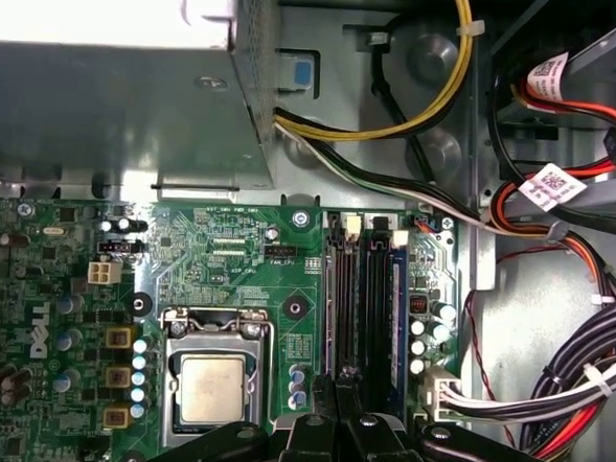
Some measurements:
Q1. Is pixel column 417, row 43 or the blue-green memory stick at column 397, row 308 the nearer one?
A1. The blue-green memory stick at column 397, row 308

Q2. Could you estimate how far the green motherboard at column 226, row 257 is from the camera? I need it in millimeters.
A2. 201 millimeters

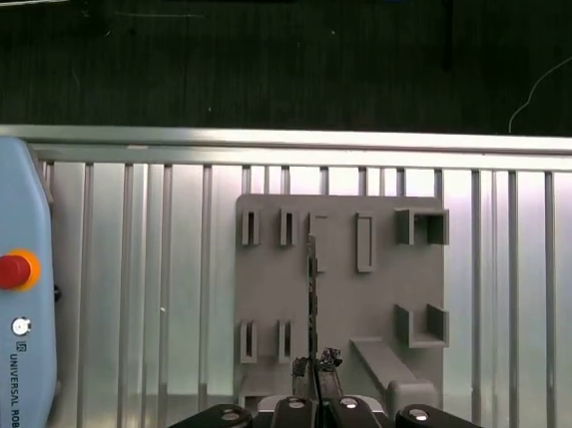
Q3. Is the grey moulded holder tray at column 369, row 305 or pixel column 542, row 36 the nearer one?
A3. The grey moulded holder tray at column 369, row 305

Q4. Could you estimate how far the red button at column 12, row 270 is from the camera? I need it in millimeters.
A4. 332 millimeters

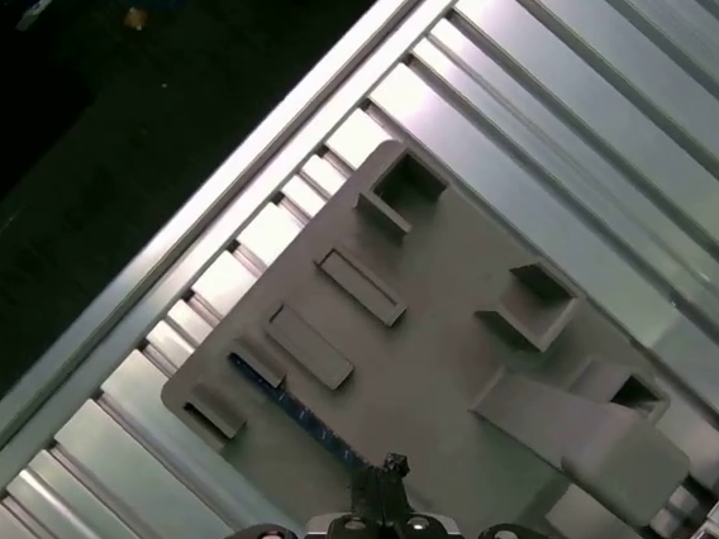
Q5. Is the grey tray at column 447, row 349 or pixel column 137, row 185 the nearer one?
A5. The grey tray at column 447, row 349

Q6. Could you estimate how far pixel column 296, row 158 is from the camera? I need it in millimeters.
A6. 305 millimeters

